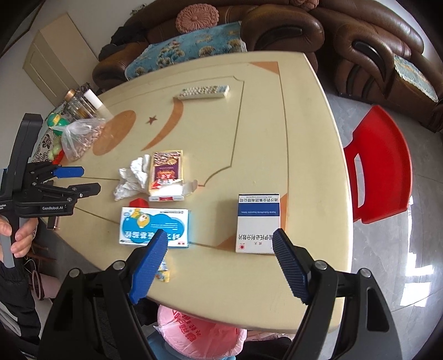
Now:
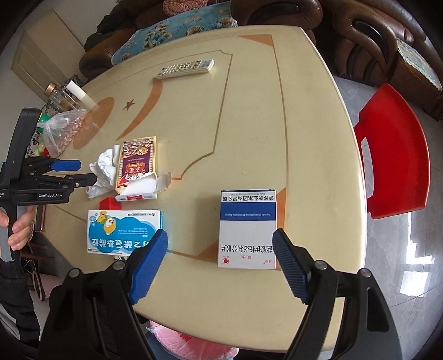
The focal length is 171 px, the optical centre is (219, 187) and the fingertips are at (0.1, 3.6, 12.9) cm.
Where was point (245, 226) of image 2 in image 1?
[257, 220]
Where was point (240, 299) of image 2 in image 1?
[252, 281]
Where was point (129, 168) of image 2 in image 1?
[161, 175]
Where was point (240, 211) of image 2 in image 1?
[253, 209]
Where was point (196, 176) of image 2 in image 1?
[217, 184]
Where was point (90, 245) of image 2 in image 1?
[122, 237]
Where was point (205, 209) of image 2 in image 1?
[225, 209]
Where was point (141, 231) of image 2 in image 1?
[172, 225]
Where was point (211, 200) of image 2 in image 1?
[229, 202]
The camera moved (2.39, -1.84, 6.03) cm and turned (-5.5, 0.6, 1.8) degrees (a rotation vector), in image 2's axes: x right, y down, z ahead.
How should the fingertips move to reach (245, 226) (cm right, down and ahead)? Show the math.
In image 1: (257, 220)
Lens distortion: small
Without the rotation = (257, 220) rotated by (5.5, -0.6, -1.8) degrees = (255, 202)
Disparity in y = 202 - 226 = -24 px
Pixels from centre = 202 - 187 = 15 px
Depth = (focal length * move down - pixels from centre * move ahead) / disparity = (171 * (-1.84) - 15 * 6.03) / (-24) = (-314.64 - 90.45) / (-24) = -405.09 / (-24) = 16.9 cm
Right of the camera = (x - centre x) * depth / focal length = (245 - 219) * 16.9 / 171 = 2.6 cm
Down from the camera = (y - centre y) * depth / focal length = (226 - 187) * 16.9 / 171 = 3.9 cm
From the fingertips = (right, down, depth) - fingertips = (2.6, 3.9, 16.9) - (0.1, 3.6, 12.9) = (2.5, 0.3, 4.0) cm
Between the fingers? no
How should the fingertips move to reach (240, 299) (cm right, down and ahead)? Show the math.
In image 1: (252, 281)
Lens distortion: too large to triangulate
Estimated depth ~ 16.8 cm
Right of the camera ~ 2.4 cm
Down from the camera ~ 13.3 cm
From the fingertips = (right, down, depth) - fingertips = (2.4, 13.3, 16.8) - (0.1, 3.6, 12.9) = (2.3, 9.7, 3.9) cm
Between the fingers? no
